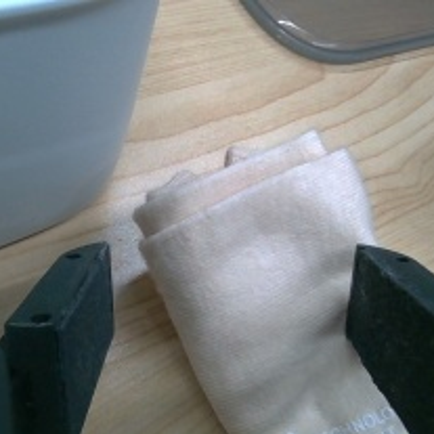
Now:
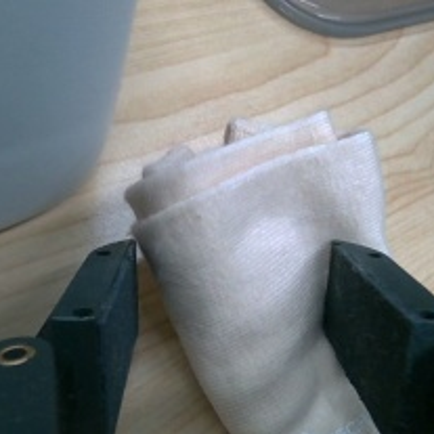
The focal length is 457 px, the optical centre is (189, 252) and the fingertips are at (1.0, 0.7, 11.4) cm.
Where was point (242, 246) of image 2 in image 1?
[228, 264]
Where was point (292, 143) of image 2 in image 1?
[284, 162]
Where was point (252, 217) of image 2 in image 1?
[244, 237]
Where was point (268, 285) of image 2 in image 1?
[255, 299]
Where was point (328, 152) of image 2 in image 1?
[316, 167]
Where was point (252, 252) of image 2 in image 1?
[238, 269]
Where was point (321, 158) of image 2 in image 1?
[311, 173]
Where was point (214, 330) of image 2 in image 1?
[205, 338]
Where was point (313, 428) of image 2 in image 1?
[298, 429]
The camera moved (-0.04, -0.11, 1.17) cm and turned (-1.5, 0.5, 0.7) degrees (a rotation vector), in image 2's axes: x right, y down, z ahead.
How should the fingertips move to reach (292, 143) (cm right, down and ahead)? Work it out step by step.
Same point in image 1: (284, 162)
Lens distortion: small
Without the rotation = (284, 162) rotated by (1.5, -0.5, -0.7) degrees = (279, 149)
Disparity in x = 279 - 292 = -13 px
Pixels from centre = 279 - 189 = 90 px
Depth = (focal length · move right - pixels from centre · move ahead) / disparity = (457 · (-0.04) - 90 · 1.17) / (-13) = (-18.28 - 105.3) / (-13) = -123.58 / (-13) = 9.5 cm
Right of the camera = (x - centre x) · depth / focal length = (292 - 189) · 9.5 / 457 = 2.1 cm
Down from the camera = (y - centre y) · depth / focal length = (143 - 252) · 9.5 / 457 = -2.3 cm
From the fingertips = (right, down, depth) - fingertips = (2.1, -2.3, 9.5) - (1.0, 0.7, 11.4) = (1.1, -3.0, -1.9) cm
Between the fingers? no
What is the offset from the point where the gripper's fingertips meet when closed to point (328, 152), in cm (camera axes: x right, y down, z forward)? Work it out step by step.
Same point in image 1: (316, 167)
Lens distortion: small
Without the rotation = (316, 167) rotated by (1.5, -0.5, -0.7) degrees = (311, 153)
Disparity in x = 311 - 328 = -17 px
Pixels from centre = 311 - 189 = 122 px
Depth = (focal length · move right - pixels from centre · move ahead) / disparity = (457 · (-0.04) - 122 · 1.17) / (-17) = (-18.28 - 142.74) / (-17) = -161.02 / (-17) = 9.5 cm
Right of the camera = (x - centre x) · depth / focal length = (328 - 189) · 9.5 / 457 = 2.9 cm
Down from the camera = (y - centre y) · depth / focal length = (152 - 252) · 9.5 / 457 = -2.1 cm
From the fingertips = (right, down, depth) - fingertips = (2.9, -2.1, 9.5) - (1.0, 0.7, 11.4) = (1.9, -2.8, -1.9) cm
Between the fingers? no
